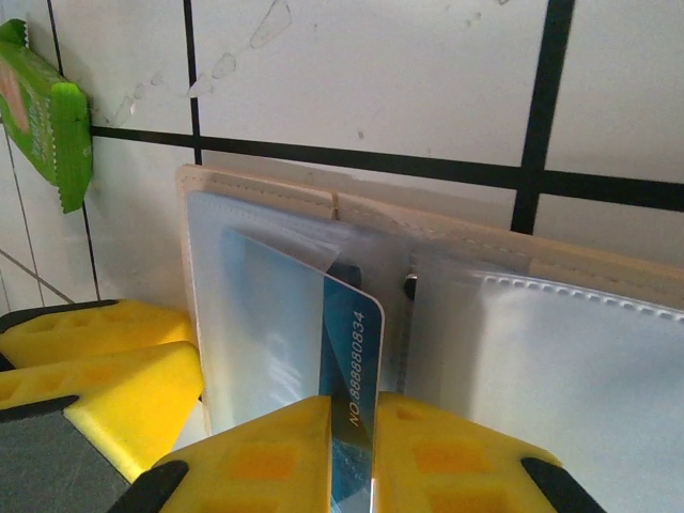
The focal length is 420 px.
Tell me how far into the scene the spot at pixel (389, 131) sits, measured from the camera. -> The camera sees the spot at pixel (389, 131) at a depth of 0.087 m.
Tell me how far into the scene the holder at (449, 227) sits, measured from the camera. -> The camera sees the holder at (449, 227) at a depth of 0.083 m.
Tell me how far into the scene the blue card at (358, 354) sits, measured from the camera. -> The camera sees the blue card at (358, 354) at a depth of 0.082 m.
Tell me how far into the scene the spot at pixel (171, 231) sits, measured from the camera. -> The camera sees the spot at pixel (171, 231) at a depth of 0.153 m.
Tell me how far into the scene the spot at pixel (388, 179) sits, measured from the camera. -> The camera sees the spot at pixel (388, 179) at a depth of 0.090 m.
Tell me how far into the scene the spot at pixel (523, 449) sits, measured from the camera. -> The camera sees the spot at pixel (523, 449) at a depth of 0.065 m.
